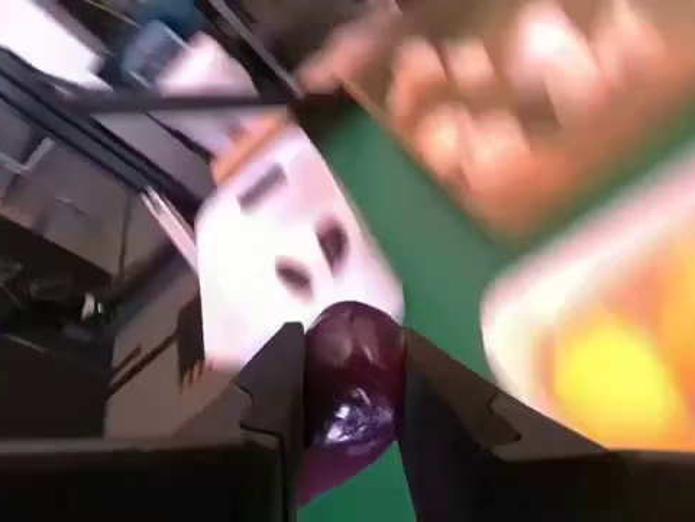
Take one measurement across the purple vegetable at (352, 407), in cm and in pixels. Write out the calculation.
Actual size ~ 3.5 cm
Edge pixels: (349, 477), (358, 303)
Size in pixels = sqrt((358 - 349)**2 + (477 - 303)**2) = 174 px
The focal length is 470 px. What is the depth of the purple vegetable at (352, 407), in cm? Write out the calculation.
Depth = focal length * actual size / size in pixels = 470 * 3.5 / 174 = 9.5 cm
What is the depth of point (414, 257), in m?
0.368
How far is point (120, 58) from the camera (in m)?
2.376
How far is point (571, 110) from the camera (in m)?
0.325
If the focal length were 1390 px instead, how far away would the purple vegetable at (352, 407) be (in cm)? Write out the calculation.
Depth = focal length * actual size / size in pixels = 1390 * 3.5 / 174 = 28.0 cm
